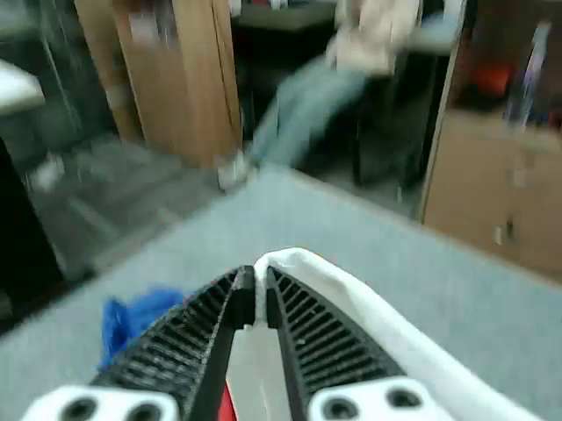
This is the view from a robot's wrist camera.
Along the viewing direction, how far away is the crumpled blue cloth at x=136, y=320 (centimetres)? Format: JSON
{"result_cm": 49.1}

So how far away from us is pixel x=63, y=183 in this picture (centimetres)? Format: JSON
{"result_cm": 234.1}

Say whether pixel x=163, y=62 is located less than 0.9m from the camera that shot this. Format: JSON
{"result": false}

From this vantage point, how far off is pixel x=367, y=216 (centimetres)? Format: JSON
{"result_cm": 70.9}

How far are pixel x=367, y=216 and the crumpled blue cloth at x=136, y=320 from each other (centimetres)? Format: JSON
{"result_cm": 41.8}

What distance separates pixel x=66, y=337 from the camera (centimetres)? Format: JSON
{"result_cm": 50.1}

